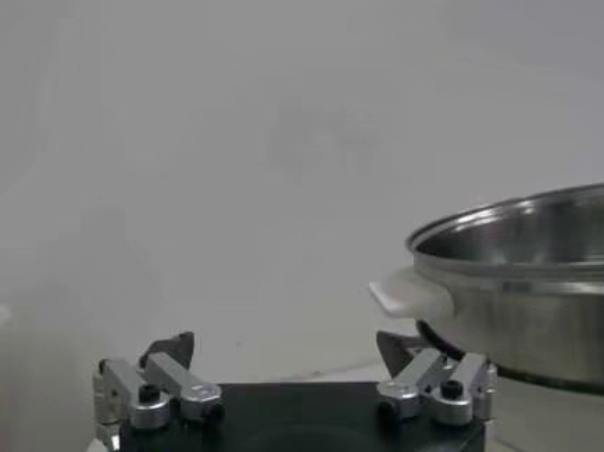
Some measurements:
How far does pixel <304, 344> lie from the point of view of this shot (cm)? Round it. 67 cm
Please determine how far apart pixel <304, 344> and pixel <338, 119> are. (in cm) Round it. 32 cm
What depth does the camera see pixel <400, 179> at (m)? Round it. 0.65 m
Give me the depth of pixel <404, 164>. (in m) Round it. 0.65 m
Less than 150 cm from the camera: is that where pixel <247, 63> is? yes
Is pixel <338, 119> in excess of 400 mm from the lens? yes
